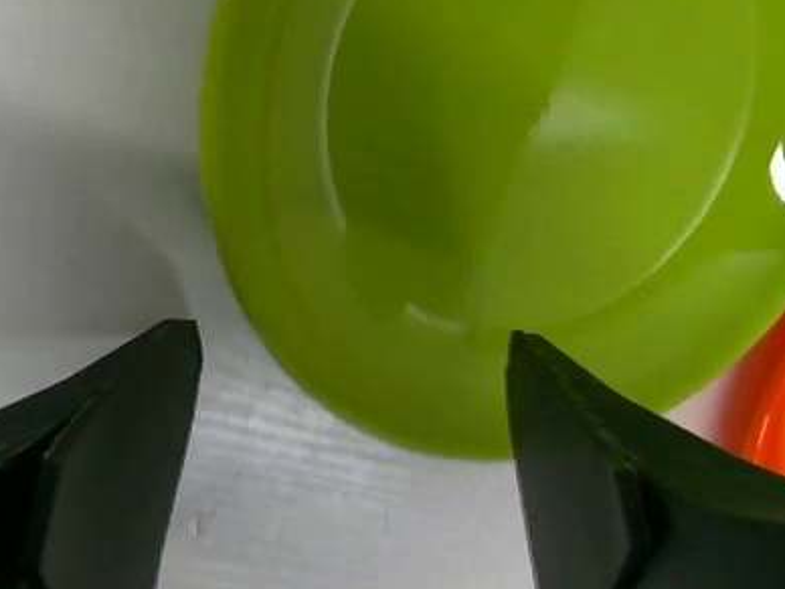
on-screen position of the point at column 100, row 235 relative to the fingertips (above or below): above
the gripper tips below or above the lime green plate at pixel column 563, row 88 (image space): below
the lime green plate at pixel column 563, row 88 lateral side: right
